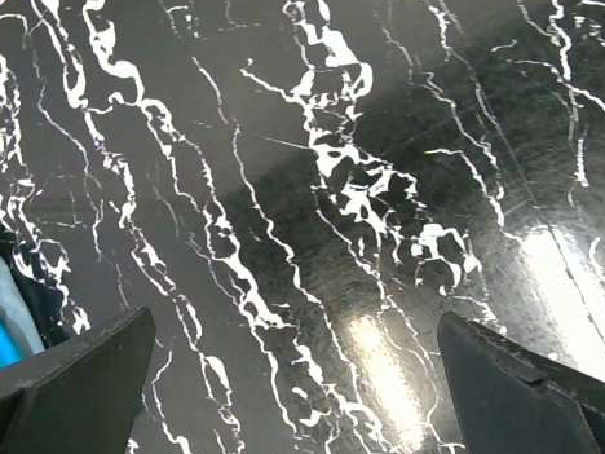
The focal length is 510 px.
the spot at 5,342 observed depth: 15 in
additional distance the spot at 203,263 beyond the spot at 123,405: 10 in
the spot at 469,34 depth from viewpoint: 12 in
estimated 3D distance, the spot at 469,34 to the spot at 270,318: 9 in
